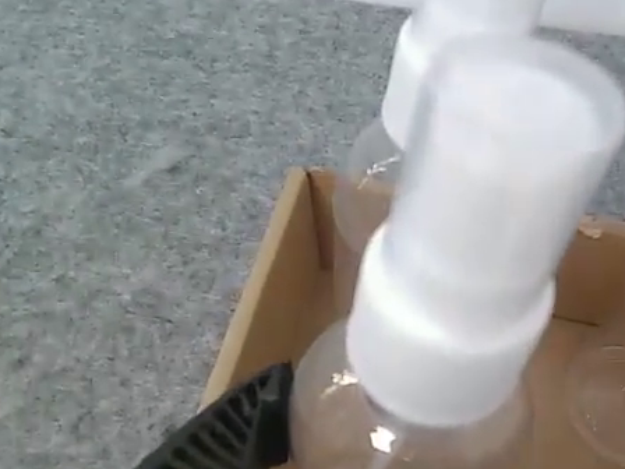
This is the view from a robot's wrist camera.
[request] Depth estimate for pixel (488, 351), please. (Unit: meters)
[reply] 0.082
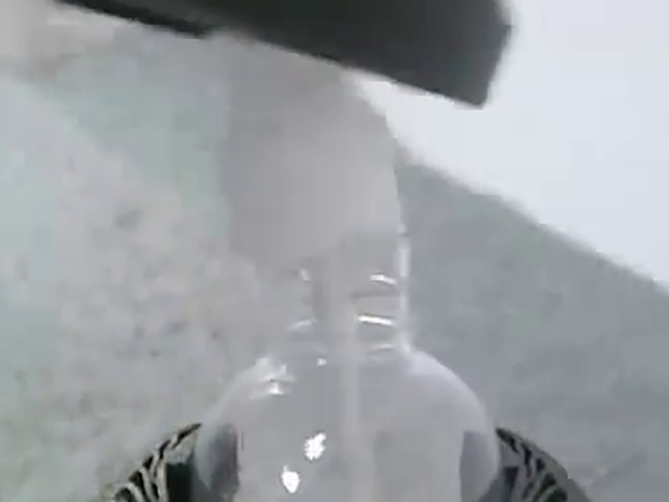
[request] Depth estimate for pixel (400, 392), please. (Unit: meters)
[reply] 0.110
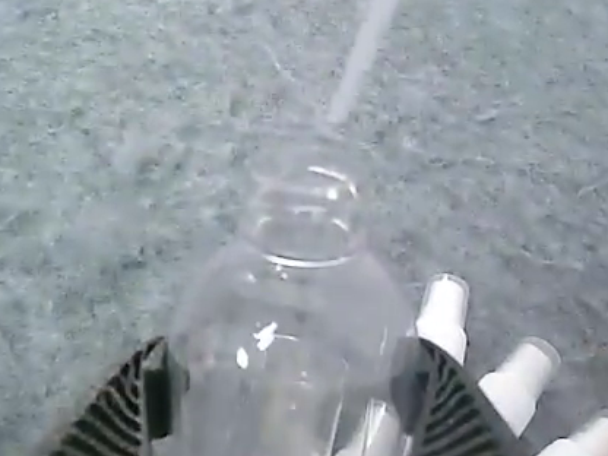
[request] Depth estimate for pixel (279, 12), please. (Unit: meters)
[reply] 0.379
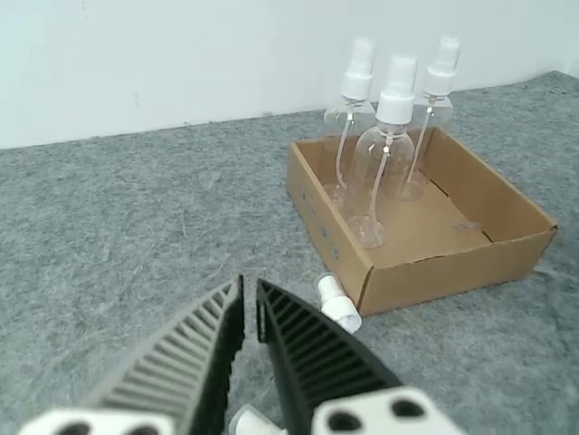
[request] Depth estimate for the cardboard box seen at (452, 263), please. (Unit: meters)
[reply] 0.283
